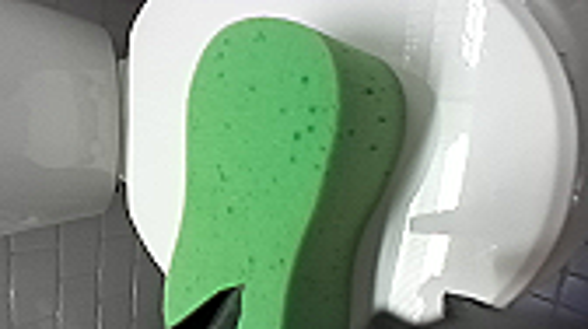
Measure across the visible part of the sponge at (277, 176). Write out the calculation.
Physical size ≈ 11.5 cm
Edge pixels: (188, 165), (379, 189)
Size in pixels = sqrt((379 - 188)^2 + (189 - 165)^2) = 193 px
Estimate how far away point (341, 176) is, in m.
0.137
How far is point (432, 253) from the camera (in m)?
0.159
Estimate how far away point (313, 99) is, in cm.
12.9
